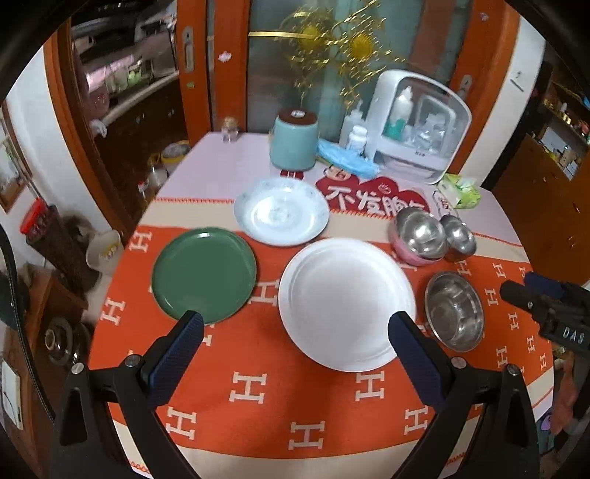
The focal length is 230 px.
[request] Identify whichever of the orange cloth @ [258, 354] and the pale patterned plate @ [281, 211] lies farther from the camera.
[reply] pale patterned plate
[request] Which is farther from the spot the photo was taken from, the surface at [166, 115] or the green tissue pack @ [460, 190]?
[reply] surface at [166, 115]
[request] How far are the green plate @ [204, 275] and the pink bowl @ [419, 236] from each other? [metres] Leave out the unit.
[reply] 0.398
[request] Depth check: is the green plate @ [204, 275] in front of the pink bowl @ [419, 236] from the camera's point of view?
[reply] yep
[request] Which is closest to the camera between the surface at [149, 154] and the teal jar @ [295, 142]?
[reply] teal jar @ [295, 142]
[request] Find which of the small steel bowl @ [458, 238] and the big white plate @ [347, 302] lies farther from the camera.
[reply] small steel bowl
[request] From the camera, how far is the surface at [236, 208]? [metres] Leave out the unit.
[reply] 0.401
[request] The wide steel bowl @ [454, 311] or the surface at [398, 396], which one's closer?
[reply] surface at [398, 396]
